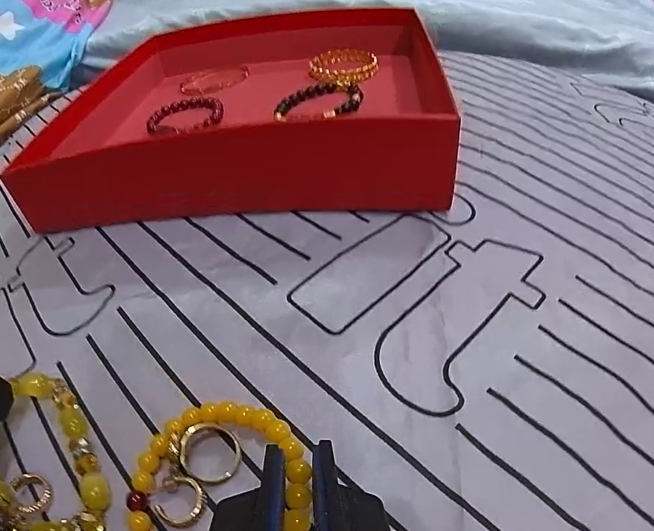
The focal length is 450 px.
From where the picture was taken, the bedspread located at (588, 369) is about 14.6 centimeters away.
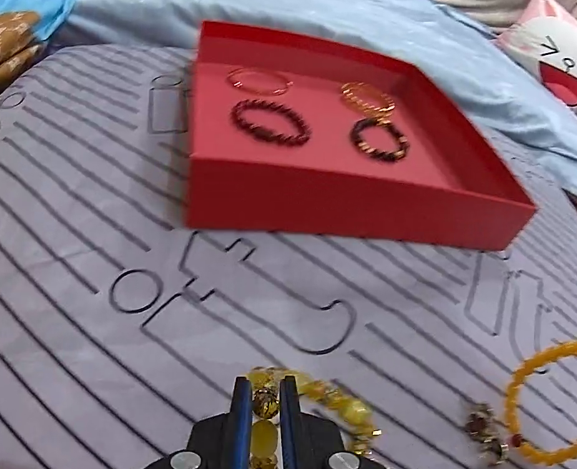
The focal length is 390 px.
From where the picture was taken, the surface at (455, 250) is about 25.9 centimeters away.
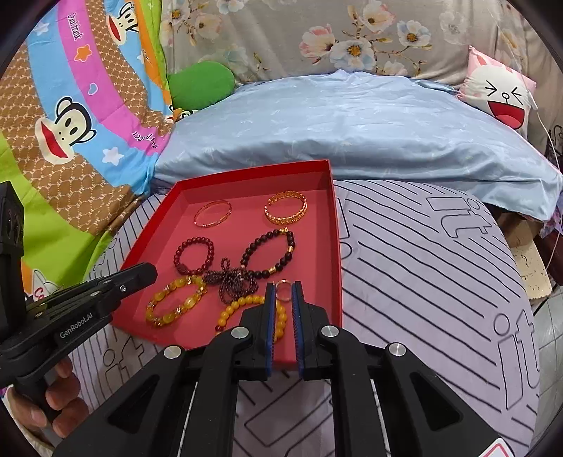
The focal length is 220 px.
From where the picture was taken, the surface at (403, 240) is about 21.7 centimeters away.
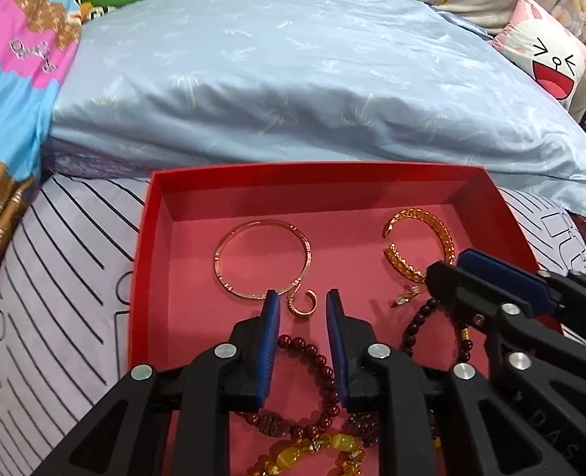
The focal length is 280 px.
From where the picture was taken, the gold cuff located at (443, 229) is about 19.5 centimeters away.
